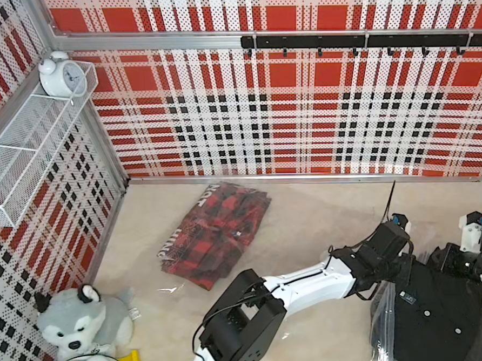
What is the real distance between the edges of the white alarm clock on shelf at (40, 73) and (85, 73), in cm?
8.7
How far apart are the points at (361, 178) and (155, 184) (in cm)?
66.5
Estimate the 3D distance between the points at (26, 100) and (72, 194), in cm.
28.8
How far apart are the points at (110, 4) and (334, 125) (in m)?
0.627
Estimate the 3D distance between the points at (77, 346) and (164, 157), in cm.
64.4
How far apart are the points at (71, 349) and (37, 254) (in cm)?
26.4
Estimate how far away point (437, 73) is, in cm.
101.5
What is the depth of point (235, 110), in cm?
110.7
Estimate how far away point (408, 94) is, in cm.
106.9
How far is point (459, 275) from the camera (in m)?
0.816
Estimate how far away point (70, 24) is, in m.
0.895
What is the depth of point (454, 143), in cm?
119.7
